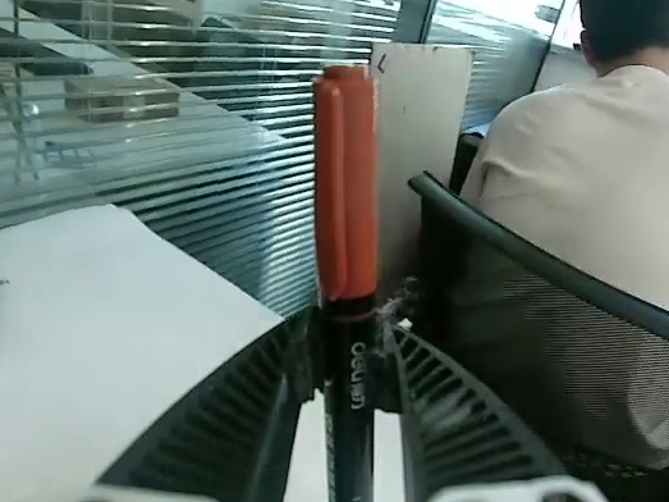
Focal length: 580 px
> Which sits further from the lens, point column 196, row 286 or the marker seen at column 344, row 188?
point column 196, row 286
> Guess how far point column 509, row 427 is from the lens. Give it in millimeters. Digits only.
95
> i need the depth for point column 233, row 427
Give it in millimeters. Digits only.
96
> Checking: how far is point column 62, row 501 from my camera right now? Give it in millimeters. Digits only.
78
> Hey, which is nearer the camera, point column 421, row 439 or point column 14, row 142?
point column 421, row 439
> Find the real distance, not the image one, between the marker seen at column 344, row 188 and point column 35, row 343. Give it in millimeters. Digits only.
529
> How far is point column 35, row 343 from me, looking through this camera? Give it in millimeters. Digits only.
554
